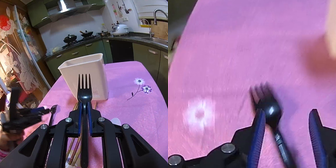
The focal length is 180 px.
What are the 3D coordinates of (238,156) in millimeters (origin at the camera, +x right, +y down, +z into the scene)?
(-8, 35, 81)

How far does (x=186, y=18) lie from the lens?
4.854 ft

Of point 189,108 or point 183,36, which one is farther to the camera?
point 183,36

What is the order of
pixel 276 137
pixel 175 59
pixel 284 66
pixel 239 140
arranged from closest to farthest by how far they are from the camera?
pixel 239 140, pixel 276 137, pixel 284 66, pixel 175 59

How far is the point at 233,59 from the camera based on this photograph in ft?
0.767

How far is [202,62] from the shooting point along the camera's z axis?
23.9 cm

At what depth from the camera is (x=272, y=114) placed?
0.170 meters

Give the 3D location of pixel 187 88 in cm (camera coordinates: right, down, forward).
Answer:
(-8.3, 0.7, 21.8)

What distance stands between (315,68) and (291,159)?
113mm

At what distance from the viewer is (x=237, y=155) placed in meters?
0.082

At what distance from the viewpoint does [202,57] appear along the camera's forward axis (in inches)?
9.61

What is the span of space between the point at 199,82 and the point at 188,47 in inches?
3.01

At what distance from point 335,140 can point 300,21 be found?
0.730 ft

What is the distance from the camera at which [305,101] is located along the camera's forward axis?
0.186m

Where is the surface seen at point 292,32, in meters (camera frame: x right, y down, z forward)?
(0.057, -0.075, 0.248)

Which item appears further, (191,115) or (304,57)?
(304,57)

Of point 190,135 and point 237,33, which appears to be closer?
point 190,135

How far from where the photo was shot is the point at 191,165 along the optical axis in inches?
3.04

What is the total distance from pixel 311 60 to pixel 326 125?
87 mm

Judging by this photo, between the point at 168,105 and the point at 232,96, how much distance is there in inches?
3.38

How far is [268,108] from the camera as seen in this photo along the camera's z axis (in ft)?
0.570

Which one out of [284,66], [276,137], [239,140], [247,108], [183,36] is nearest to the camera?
[239,140]

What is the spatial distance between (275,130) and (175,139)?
0.370ft
